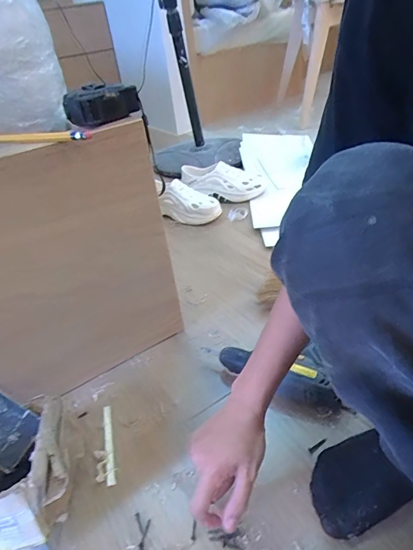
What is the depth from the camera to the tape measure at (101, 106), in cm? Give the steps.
Edges: (65, 114), (137, 92)
True size parallel to the image plane ≈ 9.9 cm
Size in pixels = sqrt((137 - 65)^2 + (114 - 92)^2) = 75 px
Focal length ≈ 380 px
Distance = focal length * true size / size in pixels = 380 * 9.9 / 75 = 50.2 cm
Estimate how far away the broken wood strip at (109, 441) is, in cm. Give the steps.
Edges: (107, 405), (111, 486)
True size parallel to the image plane ≈ 11.5 cm
Size in pixels = sqrt((111 - 107)^2 + (486 - 405)^2) = 81 px
Distance = focal length * true size / size in pixels = 380 * 11.5 / 81 = 54.0 cm
